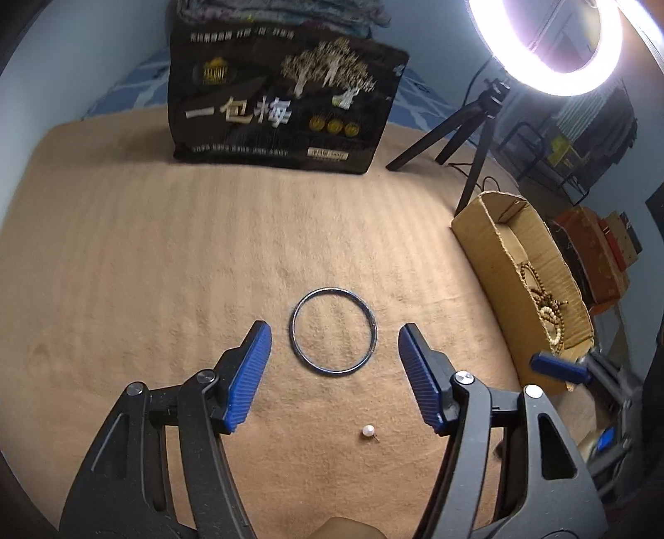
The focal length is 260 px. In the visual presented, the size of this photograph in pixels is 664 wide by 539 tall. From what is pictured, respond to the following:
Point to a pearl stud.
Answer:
(367, 430)

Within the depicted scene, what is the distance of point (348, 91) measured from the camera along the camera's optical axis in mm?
222

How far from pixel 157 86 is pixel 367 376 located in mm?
603

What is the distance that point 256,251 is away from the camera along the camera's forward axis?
211mm

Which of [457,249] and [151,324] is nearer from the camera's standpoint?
[151,324]

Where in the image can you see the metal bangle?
(333, 329)

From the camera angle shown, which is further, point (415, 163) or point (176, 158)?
point (415, 163)

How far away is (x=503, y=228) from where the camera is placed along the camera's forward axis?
1.150ft

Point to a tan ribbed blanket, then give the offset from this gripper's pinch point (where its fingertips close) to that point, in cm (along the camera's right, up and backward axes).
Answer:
[166, 257], offset (-13.8, 3.8, -5.1)

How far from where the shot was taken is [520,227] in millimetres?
342

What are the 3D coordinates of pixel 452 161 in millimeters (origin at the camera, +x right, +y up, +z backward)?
(225, 188, -417)

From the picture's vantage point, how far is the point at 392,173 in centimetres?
32.9

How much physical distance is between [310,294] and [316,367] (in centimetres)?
5.9

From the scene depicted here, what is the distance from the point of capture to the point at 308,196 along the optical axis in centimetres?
26.1

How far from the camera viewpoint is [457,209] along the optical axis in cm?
32.9

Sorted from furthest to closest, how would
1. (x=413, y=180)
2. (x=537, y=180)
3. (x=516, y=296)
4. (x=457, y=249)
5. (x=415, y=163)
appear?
1. (x=537, y=180)
2. (x=415, y=163)
3. (x=413, y=180)
4. (x=457, y=249)
5. (x=516, y=296)

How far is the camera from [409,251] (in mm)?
264

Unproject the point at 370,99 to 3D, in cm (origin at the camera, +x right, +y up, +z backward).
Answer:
(4.0, 17.3, -23.2)

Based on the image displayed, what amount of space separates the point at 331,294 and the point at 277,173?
0.15 meters

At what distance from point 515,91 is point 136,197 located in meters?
2.34

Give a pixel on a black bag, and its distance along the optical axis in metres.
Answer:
(283, 104), 0.222 metres
